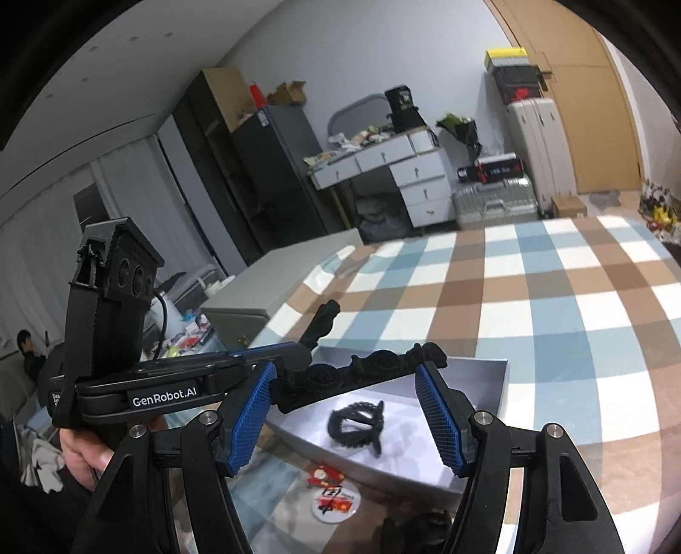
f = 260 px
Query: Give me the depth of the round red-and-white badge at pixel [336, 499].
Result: 164 millimetres
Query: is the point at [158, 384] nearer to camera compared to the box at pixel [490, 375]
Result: yes
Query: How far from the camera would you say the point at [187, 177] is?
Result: 2405 millimetres
